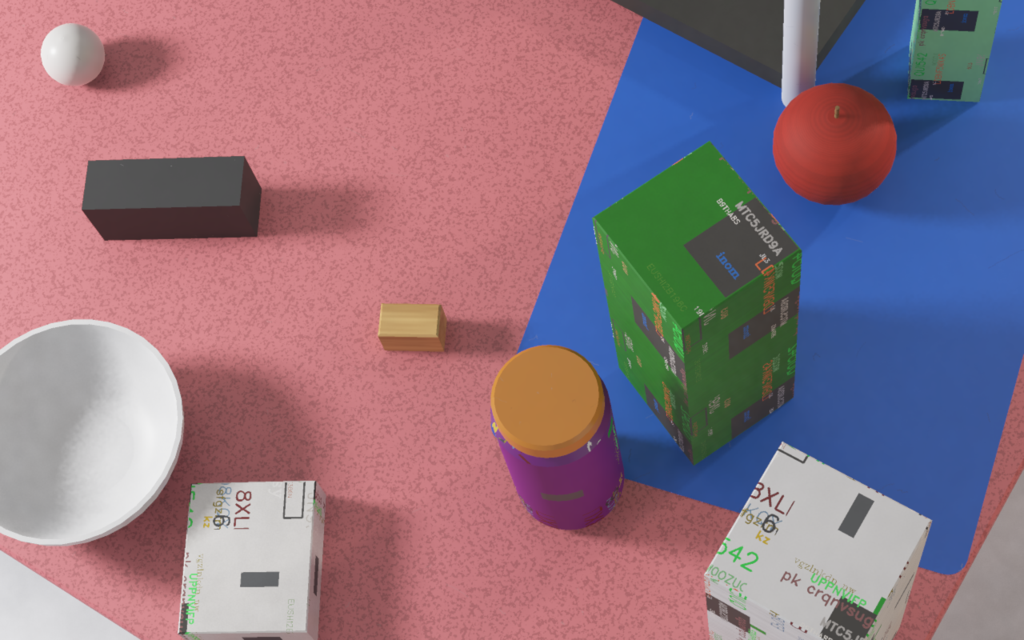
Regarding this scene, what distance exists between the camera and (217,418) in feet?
3.577

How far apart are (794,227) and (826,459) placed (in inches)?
5.73

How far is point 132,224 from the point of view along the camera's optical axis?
1.123 m

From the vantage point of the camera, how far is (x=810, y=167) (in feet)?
3.443

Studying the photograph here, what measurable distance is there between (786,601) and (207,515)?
1.220ft

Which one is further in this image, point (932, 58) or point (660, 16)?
point (660, 16)

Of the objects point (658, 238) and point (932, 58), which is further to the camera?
point (932, 58)

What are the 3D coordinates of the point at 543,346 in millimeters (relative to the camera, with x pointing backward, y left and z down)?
(-935, -16, 14)

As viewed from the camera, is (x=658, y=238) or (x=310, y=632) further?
(x=310, y=632)

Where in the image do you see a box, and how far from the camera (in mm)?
[253,562], 1023 mm

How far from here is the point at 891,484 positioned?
1025 millimetres

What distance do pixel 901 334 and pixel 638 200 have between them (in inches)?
9.58

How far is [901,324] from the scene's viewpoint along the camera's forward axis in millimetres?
1062

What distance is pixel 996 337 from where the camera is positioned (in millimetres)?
1052

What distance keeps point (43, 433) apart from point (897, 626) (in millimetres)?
506

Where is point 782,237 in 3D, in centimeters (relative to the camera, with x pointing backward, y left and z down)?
(-87.4, -12.8, -3.9)

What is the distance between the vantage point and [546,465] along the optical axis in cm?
92.9

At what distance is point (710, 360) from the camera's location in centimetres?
91.8
